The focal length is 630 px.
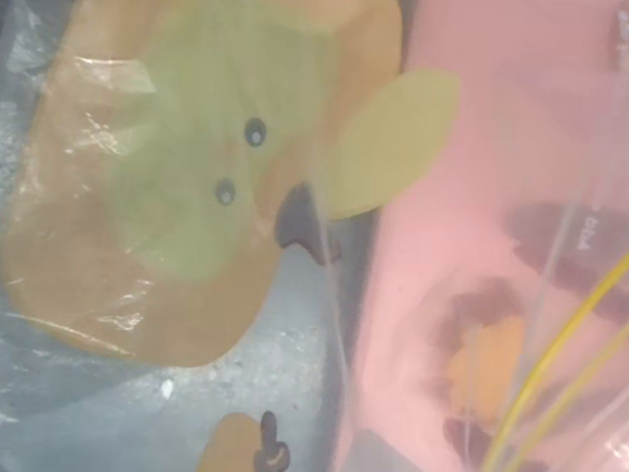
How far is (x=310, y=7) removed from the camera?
187 mm

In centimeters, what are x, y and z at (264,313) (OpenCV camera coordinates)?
(-1.4, 2.4, 21.1)

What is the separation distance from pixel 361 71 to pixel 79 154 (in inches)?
3.23

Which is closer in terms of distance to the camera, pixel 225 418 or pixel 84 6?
pixel 84 6

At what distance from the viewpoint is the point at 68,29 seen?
180mm

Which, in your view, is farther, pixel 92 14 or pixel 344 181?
pixel 344 181

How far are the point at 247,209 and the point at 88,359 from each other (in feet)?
0.209

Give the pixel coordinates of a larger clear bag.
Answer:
(198,162)

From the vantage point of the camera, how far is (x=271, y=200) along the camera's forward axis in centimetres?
20.1

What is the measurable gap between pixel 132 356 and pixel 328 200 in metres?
0.076

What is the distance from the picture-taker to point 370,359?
0.223 metres

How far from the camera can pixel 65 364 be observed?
20.4 centimetres

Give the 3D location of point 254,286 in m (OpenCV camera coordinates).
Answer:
(-0.017, 0.016, 0.208)

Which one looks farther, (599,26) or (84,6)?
(599,26)

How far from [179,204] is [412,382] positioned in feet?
0.334

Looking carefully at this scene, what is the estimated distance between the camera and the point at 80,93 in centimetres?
18.5

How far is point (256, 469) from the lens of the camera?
0.749 ft

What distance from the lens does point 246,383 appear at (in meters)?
0.218
